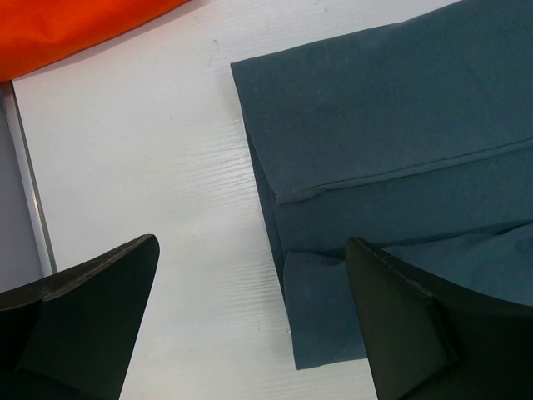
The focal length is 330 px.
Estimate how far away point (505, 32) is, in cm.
23.3
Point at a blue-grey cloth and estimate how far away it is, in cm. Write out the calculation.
Position in the image: (389, 133)
Endpoints: (374, 28), (433, 240)
Apparent size = sqrt((433 - 374)^2 + (240 - 28)^2) = 220 px
Physical size: about 16.9 cm
Depth = focal length * physical size / apparent size = 330 * 16.9 / 220 = 25.3 cm
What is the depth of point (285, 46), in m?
0.262
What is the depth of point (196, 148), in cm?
27.8
